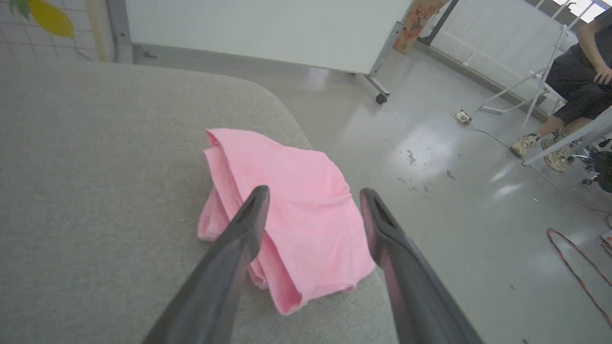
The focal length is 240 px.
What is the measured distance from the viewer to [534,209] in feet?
3.913

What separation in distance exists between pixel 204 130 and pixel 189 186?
3.23 inches

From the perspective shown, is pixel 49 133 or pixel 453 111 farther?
pixel 453 111

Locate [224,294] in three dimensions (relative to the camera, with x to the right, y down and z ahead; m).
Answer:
(-0.022, 0.033, 0.063)

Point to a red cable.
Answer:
(573,273)

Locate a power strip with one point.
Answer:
[461, 116]

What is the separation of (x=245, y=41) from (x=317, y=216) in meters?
0.977

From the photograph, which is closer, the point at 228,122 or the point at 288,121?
the point at 228,122

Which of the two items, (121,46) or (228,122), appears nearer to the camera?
(228,122)

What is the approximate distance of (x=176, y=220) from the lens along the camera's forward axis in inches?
7.49

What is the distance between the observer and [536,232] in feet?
3.534

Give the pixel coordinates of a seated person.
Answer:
[573, 76]

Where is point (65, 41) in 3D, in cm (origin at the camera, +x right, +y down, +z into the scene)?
(-64.3, -34.7, 59.0)

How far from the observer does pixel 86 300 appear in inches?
5.39

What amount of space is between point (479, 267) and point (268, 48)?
1.214m

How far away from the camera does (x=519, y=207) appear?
1.164 metres

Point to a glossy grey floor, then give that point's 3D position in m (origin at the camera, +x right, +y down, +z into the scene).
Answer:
[430,201], at (0.527, 0.129, 1.000)

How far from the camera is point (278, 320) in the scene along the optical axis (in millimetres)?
173

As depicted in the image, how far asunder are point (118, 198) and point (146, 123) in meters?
0.095

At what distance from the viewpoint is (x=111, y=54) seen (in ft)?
2.434

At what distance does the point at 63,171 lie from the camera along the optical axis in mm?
179
